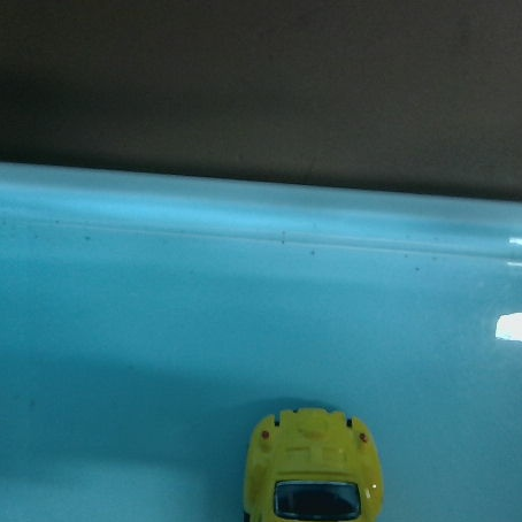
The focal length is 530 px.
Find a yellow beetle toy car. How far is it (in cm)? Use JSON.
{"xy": [314, 485], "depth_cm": 15.5}
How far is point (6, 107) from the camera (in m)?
0.191
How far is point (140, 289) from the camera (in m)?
0.196
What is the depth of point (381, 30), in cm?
18.8
